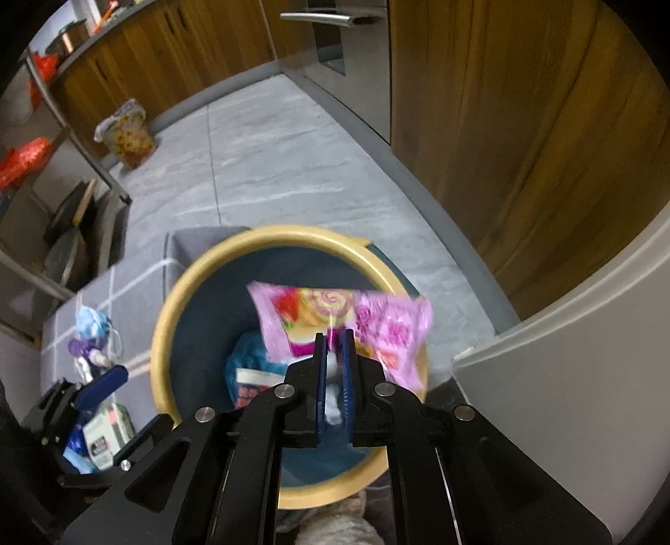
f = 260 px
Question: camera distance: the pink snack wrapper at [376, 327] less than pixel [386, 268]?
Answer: Yes.

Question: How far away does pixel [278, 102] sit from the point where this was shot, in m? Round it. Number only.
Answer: 0.89

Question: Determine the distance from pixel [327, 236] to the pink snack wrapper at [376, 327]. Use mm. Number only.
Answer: 119

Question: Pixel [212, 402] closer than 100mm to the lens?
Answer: No.

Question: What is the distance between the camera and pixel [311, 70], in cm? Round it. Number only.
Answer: 67

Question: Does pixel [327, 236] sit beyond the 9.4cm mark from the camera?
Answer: Yes.

